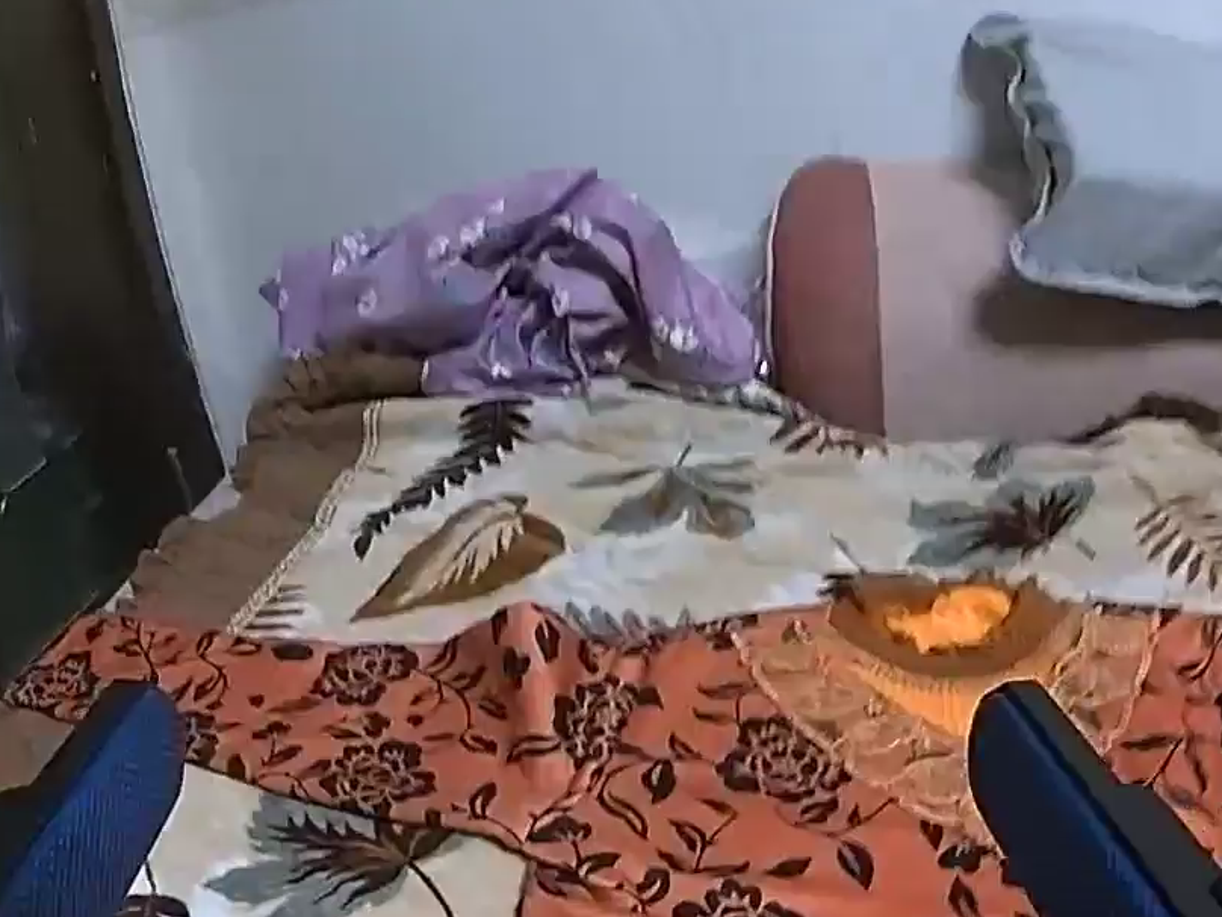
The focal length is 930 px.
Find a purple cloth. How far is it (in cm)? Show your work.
Location: (543, 277)
Edge pixels: (505, 183), (512, 387)
Apparent span = sqrt((512 - 505)^2 + (387 - 183)^2) = 204 px
Real span ≈ 19.3 cm
Distance = focal length * real span / apparent span = 930 * 19.3 / 204 = 88.0 cm
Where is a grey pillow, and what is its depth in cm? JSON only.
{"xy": [1190, 174], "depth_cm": 63.8}
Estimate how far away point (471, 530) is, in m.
0.72
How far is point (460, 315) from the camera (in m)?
0.86
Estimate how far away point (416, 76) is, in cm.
111.9
